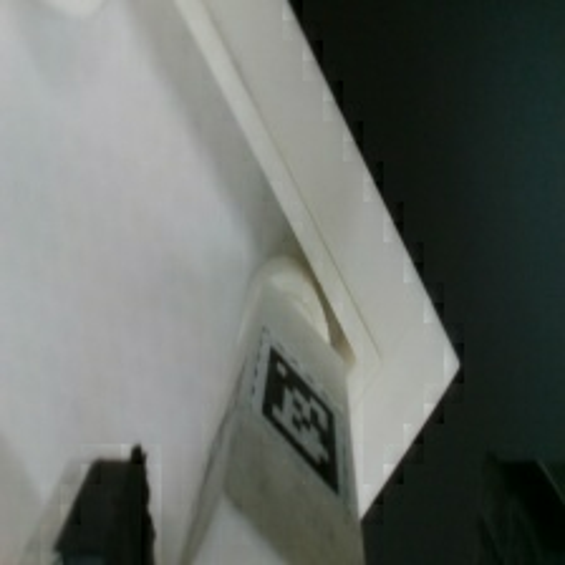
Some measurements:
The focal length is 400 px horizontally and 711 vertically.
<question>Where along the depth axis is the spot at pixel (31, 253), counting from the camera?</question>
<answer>16 cm</answer>
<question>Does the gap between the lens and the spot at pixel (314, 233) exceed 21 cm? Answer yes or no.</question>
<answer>no</answer>
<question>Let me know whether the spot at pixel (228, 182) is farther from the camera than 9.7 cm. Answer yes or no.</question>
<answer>yes</answer>
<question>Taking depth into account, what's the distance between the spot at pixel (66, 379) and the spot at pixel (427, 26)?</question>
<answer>17 cm</answer>
